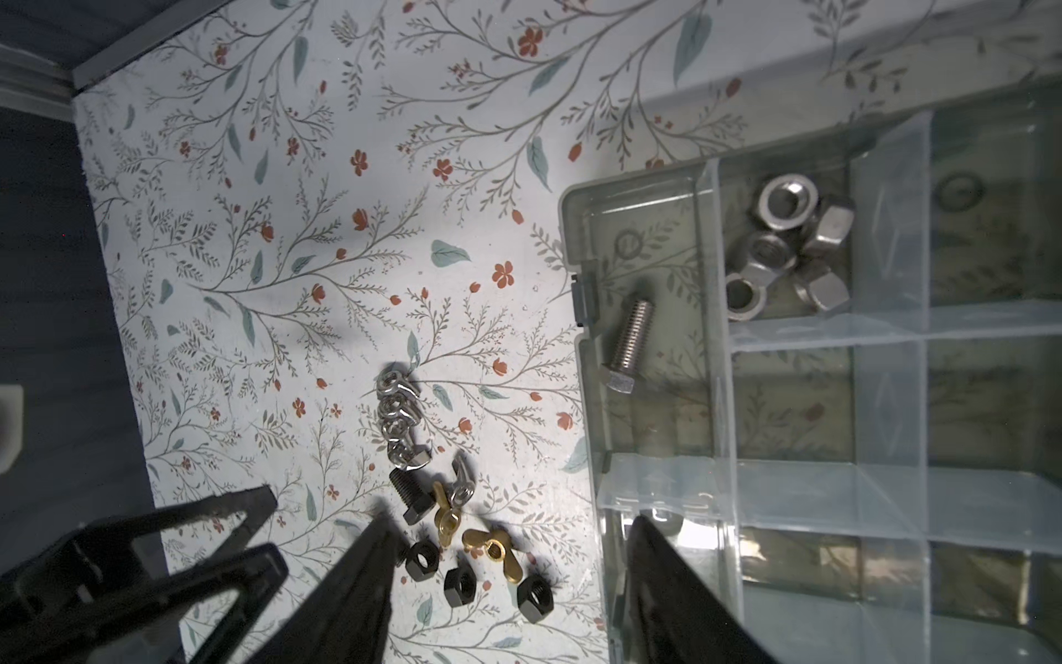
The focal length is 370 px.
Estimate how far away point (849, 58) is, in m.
0.174
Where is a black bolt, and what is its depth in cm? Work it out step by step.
Pixel: (418, 501)
Edges: (405, 471), (422, 518)
Size in the image = sqrt((422 - 405)^2 + (518 - 471)^2) = 50 px
Real size: about 3.6 cm
Depth = focal length * real size / size in the image = 370 * 3.6 / 50 = 26.6 cm
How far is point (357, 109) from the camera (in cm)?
27.8
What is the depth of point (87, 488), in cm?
46.8
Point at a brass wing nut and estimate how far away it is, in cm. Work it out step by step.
Pixel: (495, 543)
Edges: (473, 529), (521, 568)
Size in the image = sqrt((521 - 473)^2 + (568 - 529)^2) = 62 px
Real size: about 4.3 cm
Depth = focal length * real size / size in the image = 370 * 4.3 / 62 = 25.7 cm
